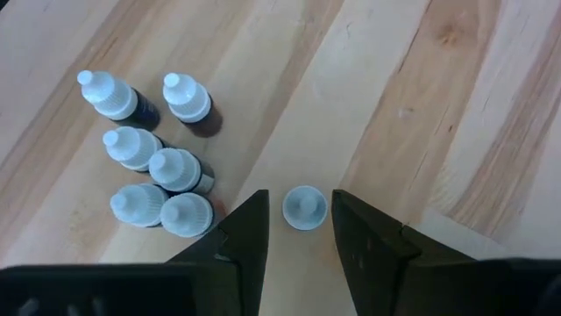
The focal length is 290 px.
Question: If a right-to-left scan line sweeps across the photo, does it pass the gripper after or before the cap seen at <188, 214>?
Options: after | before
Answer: before

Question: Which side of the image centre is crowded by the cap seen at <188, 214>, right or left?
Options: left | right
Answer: left

